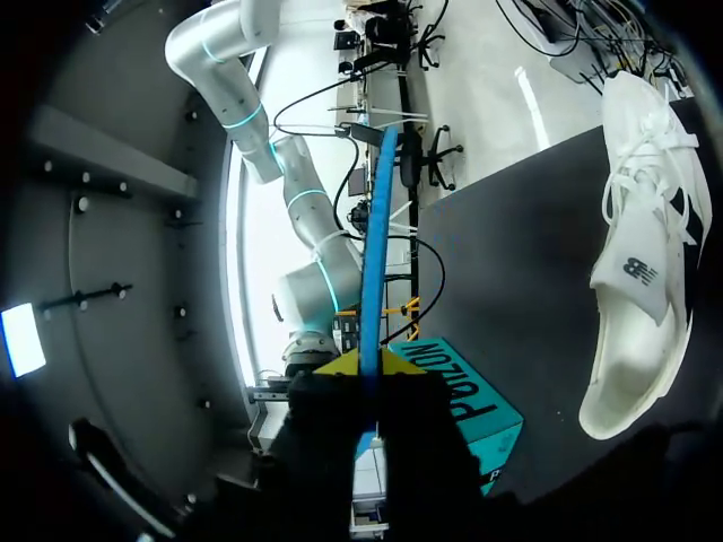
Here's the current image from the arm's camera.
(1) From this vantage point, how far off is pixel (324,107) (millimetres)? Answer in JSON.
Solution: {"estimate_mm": 2841}
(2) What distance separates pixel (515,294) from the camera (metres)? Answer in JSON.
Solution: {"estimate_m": 0.332}
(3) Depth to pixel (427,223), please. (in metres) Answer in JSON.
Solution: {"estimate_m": 0.763}
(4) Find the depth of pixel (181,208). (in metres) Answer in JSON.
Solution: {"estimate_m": 2.501}
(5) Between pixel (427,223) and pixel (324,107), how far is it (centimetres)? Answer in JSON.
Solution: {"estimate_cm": 308.0}
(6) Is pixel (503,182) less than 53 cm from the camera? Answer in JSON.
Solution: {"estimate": true}
